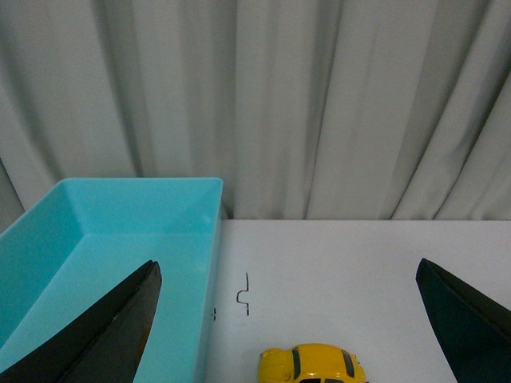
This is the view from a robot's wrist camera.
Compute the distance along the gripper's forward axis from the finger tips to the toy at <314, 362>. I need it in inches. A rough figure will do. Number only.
4
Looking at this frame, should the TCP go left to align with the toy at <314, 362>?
No.
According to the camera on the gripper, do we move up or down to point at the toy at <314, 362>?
down
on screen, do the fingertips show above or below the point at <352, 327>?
Above.
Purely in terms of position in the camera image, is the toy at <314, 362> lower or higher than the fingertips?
Lower.
